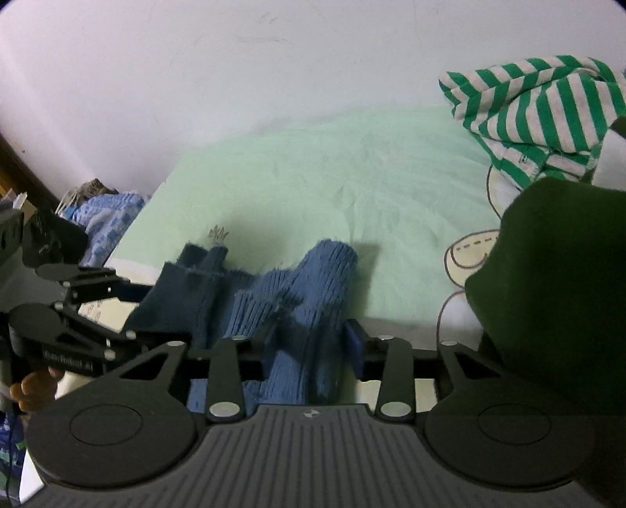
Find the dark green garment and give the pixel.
(556, 273)
